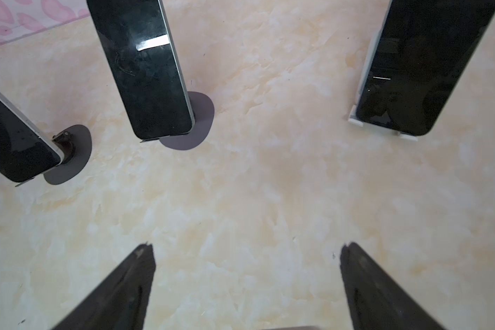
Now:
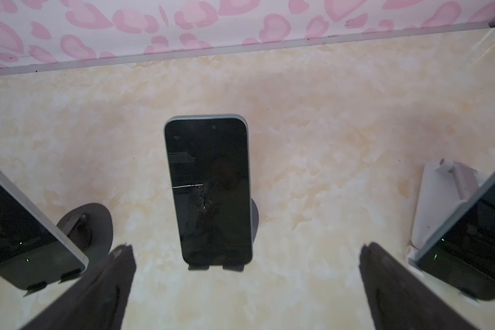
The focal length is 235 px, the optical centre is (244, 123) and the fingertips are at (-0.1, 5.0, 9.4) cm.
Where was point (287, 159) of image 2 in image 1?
[240, 59]
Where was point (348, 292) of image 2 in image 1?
[294, 154]
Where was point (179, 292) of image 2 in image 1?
[146, 178]
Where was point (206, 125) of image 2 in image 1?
out of view
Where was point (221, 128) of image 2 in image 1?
out of view
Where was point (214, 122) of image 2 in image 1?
out of view
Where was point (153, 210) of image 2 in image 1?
[124, 121]
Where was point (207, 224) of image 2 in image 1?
[148, 92]
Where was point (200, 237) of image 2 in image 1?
[143, 104]
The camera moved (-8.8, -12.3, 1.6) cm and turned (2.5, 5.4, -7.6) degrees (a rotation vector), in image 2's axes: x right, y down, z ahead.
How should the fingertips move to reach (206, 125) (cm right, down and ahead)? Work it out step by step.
Same point in image 1: out of view, so can't triangulate
Depth ~ 19.4 cm
Right of the camera = (x - centre x) * depth / focal length = (206 - 244) * 19.4 / 235 = -3.1 cm
Down from the camera = (y - centre y) * depth / focal length = (125 - 123) * 19.4 / 235 = 0.2 cm
From the fingertips = (right, down, depth) - fingertips = (-3.1, 0.2, 19.4) - (-0.1, 5.0, 9.4) = (-3.0, -4.8, 10.0) cm
Between the fingers? no
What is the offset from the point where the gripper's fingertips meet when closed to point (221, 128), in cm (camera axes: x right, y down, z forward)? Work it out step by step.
Same point in image 1: out of view, so can't triangulate
Depth ~ 19.5 cm
Right of the camera = (x - centre x) * depth / focal length = (221 - 244) * 19.5 / 235 = -1.9 cm
Down from the camera = (y - centre y) * depth / focal length = (128 - 123) * 19.5 / 235 = 0.4 cm
From the fingertips = (right, down, depth) - fingertips = (-1.9, 0.4, 19.5) - (-0.1, 5.0, 9.4) = (-1.8, -4.6, 10.1) cm
Between the fingers? no
